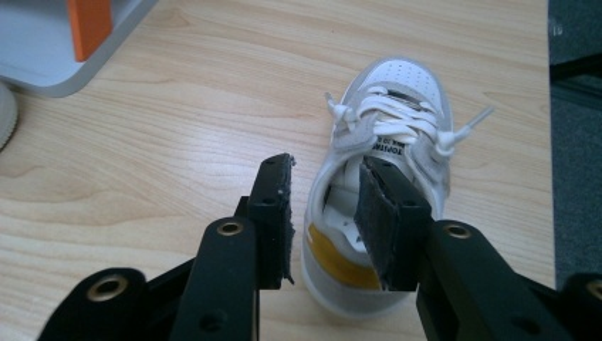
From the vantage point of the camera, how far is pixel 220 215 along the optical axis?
7.46 inches

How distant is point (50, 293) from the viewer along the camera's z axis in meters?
0.17

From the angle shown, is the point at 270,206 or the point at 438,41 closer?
the point at 270,206

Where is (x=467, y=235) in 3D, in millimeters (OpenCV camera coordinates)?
(39, 15, 71)

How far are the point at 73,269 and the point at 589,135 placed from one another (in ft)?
4.27

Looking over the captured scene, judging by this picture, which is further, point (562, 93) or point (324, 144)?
point (562, 93)

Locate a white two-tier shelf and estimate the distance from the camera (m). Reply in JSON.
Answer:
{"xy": [43, 43], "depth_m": 0.247}

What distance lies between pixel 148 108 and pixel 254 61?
8.9 cm

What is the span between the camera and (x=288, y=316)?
0.16 meters

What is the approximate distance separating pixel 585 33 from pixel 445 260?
1553 mm

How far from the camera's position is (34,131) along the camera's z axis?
221 mm

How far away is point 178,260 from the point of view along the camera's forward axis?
6.99 inches

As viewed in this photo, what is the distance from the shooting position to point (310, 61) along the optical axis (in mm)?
245

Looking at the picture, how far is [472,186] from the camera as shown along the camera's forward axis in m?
0.20

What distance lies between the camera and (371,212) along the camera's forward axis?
9.3 cm

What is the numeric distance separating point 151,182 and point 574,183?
1.12 meters

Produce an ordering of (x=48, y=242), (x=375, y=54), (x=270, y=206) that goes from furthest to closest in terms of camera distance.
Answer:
(x=375, y=54) → (x=48, y=242) → (x=270, y=206)

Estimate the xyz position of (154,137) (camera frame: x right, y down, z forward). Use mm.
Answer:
(-103, -23, 216)
